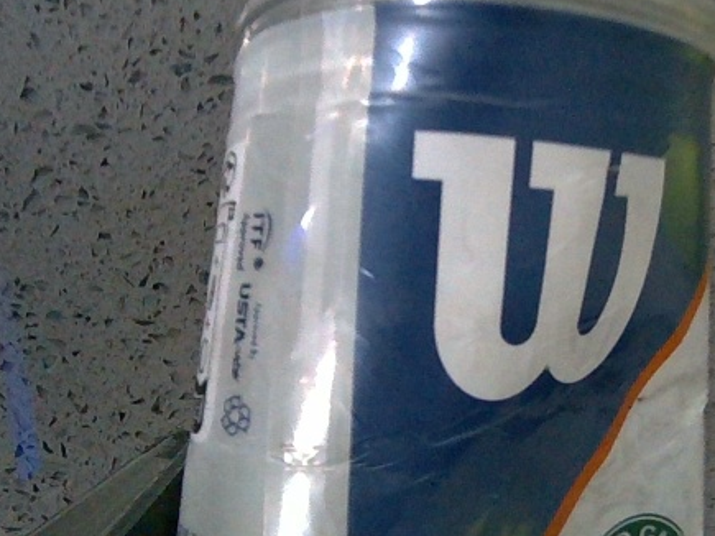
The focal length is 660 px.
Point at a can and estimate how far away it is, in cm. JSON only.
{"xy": [446, 464], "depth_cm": 7.0}
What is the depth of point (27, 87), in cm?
11.9
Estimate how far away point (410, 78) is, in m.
0.068
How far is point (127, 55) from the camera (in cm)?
12.3
